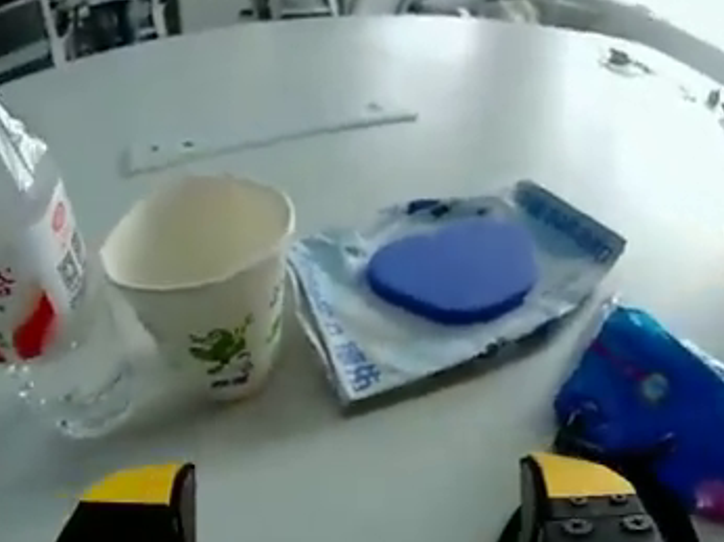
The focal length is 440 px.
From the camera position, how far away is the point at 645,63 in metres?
1.005

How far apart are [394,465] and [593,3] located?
266.8cm

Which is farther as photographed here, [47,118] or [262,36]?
[262,36]

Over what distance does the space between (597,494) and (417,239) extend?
7.99 inches

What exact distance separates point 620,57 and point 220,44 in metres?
0.964

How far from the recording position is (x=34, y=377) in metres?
0.130

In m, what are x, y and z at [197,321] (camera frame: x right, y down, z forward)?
(-0.057, 0.017, 0.146)

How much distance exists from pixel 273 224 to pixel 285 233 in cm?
2.2

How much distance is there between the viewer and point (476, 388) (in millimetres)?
206

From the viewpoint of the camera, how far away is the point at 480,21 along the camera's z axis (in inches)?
39.65

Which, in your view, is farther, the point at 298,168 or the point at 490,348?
the point at 298,168

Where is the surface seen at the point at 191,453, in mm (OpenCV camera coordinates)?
(-73, 78, 170)

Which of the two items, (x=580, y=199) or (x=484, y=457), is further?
(x=580, y=199)

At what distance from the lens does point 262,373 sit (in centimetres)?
19.1

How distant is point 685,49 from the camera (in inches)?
60.51

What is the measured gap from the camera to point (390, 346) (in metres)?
0.217

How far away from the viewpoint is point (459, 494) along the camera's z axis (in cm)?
16.5
